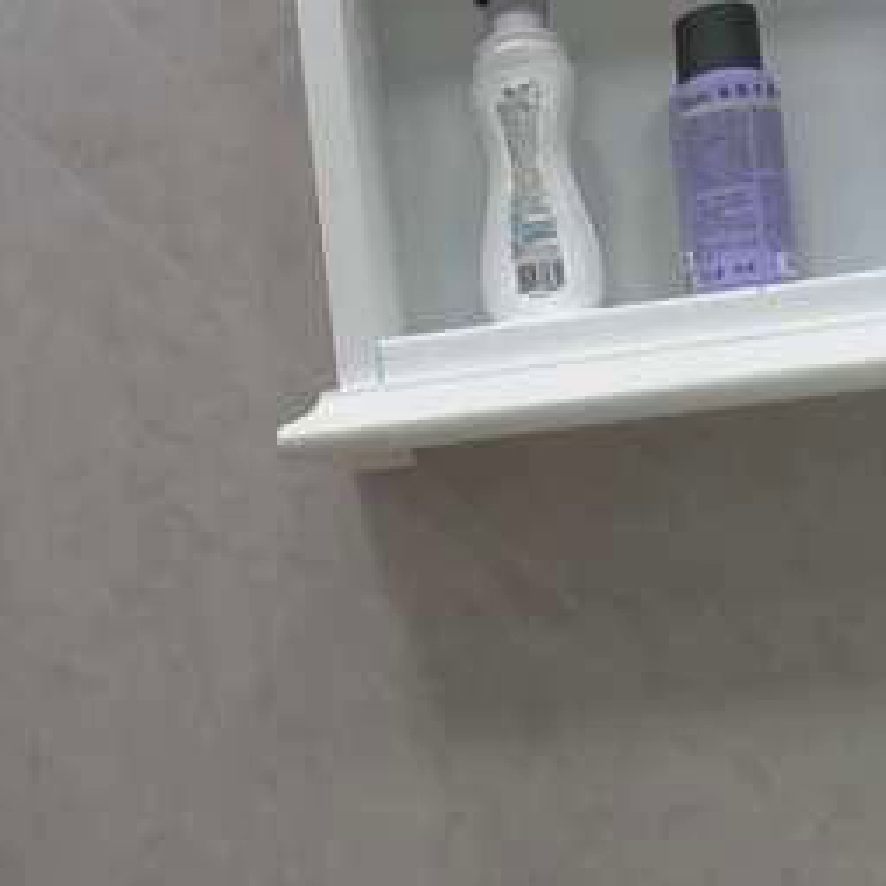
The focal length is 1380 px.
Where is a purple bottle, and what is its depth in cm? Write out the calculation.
Position in the image: (733, 145)
Edges: (674, 150), (782, 139)
Apparent span = √((782 - 674)² + (150 - 139)²) = 109 px
Physical span ≈ 4.2 cm
Depth = focal length × physical span / apparent span = 1380 × 4.2 / 109 = 53.2 cm
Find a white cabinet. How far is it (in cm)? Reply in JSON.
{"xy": [674, 372], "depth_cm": 49.8}
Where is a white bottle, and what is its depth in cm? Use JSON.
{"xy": [534, 197], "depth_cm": 55.4}
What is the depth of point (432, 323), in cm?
62.1
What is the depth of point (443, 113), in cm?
61.6
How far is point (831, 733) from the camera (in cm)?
60.9
